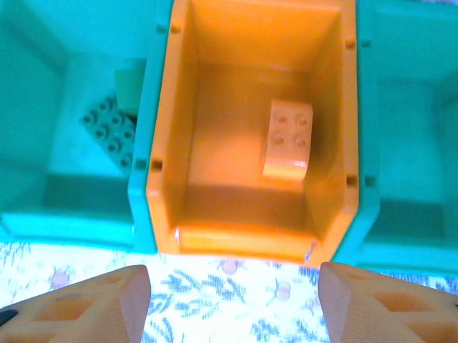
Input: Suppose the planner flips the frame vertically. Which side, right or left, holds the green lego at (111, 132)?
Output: Left.
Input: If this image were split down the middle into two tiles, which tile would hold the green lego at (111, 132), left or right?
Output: Left.
